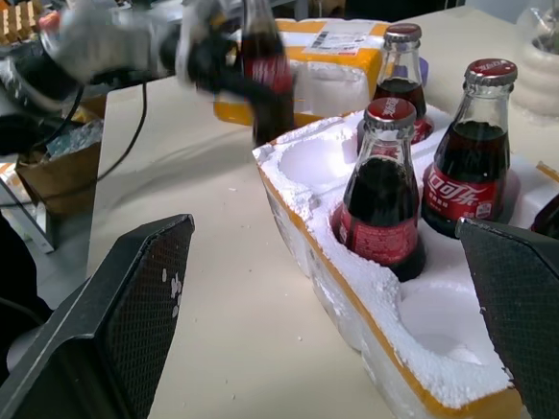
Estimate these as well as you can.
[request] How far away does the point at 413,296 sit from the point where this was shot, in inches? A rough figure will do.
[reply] 10 in, roughly.
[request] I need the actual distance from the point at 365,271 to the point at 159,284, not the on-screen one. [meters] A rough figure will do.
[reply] Approximately 0.18 m.
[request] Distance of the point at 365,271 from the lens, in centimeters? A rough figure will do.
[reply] Maybe 24 cm.
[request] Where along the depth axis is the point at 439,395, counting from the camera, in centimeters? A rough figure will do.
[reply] Depth: 18 cm.
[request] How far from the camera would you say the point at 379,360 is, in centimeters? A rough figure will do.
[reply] Around 24 cm.
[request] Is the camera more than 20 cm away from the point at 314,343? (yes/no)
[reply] yes
